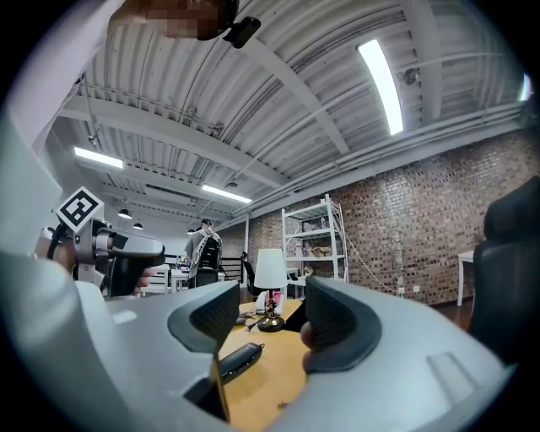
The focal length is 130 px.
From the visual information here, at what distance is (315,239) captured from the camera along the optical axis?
260.2 cm

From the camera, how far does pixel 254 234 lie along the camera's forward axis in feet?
14.01

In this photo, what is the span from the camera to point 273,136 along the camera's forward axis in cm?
199.0

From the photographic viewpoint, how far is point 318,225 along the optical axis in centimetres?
260.2

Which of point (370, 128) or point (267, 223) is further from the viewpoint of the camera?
point (267, 223)

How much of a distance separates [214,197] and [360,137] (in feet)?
12.92

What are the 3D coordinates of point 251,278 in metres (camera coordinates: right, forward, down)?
(-0.381, 2.294, 1.228)

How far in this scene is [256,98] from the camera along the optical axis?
1.33 meters

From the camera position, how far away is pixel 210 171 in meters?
2.79

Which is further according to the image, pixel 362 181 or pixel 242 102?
pixel 362 181

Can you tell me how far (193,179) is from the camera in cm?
303.8

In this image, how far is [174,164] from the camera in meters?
2.39

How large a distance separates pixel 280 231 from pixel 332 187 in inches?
67.56

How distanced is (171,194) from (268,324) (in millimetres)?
4233

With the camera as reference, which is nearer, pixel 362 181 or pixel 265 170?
pixel 362 181

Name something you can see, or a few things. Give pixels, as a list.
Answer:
- phone (240, 357)

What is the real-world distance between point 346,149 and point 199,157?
2.82 metres

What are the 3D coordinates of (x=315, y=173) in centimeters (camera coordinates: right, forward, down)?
(87.4, 235.9, -82.9)
